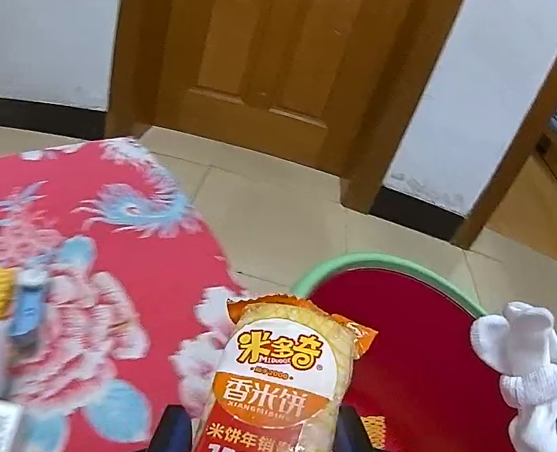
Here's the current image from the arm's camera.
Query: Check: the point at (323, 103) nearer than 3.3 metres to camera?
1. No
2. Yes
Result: 2
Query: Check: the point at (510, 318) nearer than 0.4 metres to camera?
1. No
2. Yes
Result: 2
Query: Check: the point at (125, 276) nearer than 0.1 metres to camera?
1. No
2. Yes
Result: 1
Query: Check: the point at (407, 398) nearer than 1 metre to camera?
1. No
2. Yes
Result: 2
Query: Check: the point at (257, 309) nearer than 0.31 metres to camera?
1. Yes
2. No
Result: 1
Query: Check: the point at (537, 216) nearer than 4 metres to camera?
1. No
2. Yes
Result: 2
